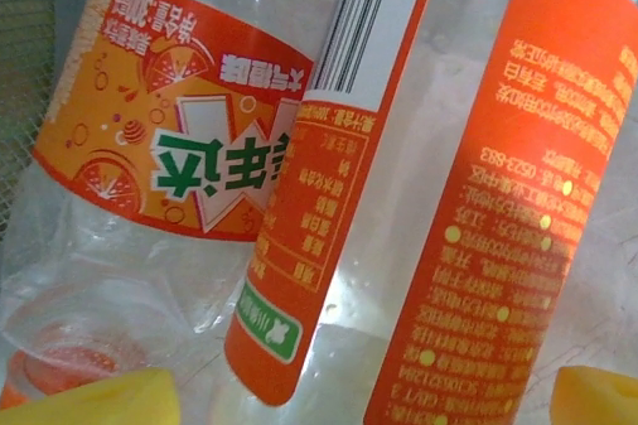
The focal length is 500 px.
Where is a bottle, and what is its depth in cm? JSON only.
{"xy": [556, 206], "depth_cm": 7.4}
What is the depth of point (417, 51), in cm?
7.1
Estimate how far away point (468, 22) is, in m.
0.070
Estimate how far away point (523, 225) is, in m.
0.072
